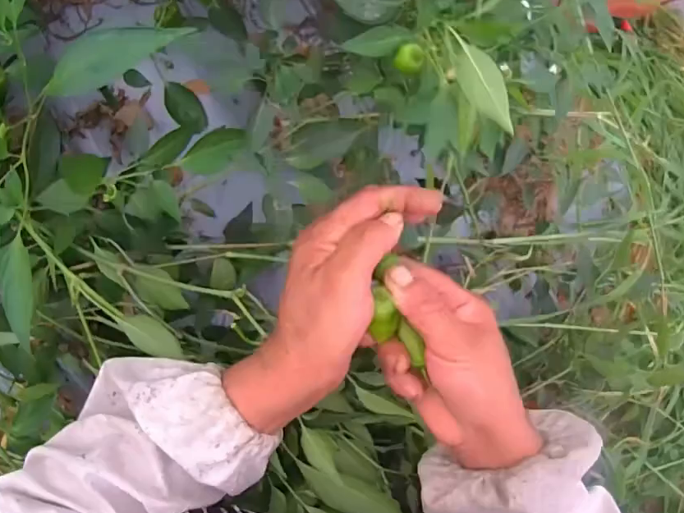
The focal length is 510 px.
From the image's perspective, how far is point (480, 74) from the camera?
0.669 ft

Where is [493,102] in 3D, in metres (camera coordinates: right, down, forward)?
(0.064, -0.067, 0.204)

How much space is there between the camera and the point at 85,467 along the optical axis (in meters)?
0.250

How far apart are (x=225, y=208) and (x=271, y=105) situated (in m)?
0.226

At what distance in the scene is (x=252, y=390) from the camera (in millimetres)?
282

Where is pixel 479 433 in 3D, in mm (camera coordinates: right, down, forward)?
(82, 111, 291)

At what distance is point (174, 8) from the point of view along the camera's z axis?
0.434m

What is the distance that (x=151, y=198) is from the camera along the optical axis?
1.073 ft

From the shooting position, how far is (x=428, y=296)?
29.0cm

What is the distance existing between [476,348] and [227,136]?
21.2cm

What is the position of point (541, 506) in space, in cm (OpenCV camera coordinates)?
(11.4, 15.4, 26.2)

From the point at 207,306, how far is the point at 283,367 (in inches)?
7.47

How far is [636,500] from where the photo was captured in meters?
0.551

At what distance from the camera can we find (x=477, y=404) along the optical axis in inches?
11.20

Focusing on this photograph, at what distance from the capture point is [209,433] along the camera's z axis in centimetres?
27.5
